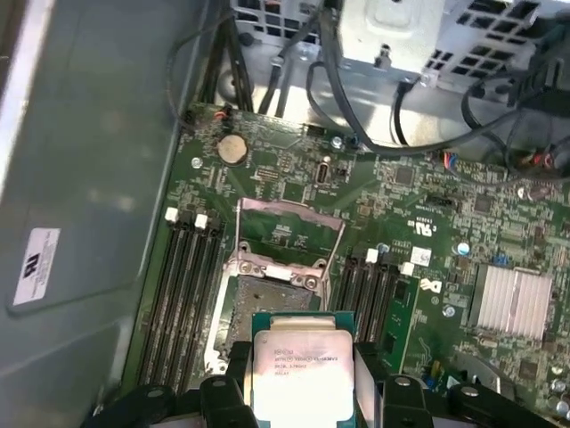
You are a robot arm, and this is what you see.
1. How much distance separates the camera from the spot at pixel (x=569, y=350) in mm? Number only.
239
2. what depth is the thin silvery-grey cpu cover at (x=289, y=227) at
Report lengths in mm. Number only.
249
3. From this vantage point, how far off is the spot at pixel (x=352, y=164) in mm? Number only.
251
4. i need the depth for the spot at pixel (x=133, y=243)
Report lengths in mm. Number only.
224
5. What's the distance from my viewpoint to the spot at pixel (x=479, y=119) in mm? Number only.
264
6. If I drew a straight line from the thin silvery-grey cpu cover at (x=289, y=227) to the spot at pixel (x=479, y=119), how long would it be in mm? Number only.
165
